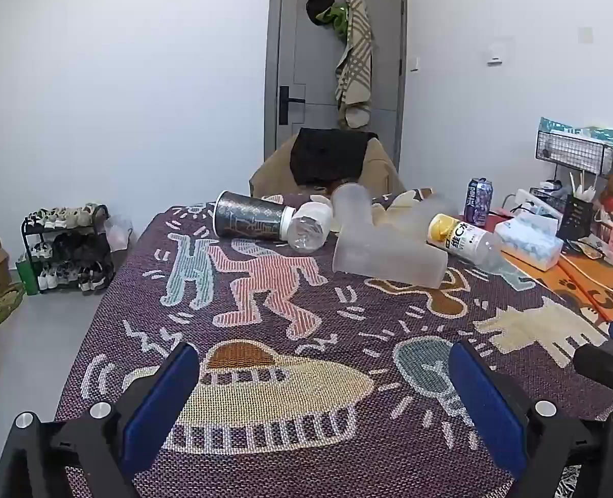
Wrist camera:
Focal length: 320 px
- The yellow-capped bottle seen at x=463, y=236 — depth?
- around 48.7 centimetres
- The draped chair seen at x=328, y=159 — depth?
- around 115.3 centimetres
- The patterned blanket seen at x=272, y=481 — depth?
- around 17.9 centimetres
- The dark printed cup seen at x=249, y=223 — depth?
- around 53.7 centimetres
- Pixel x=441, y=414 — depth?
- around 23.0 centimetres
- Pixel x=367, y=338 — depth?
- around 32.4 centimetres
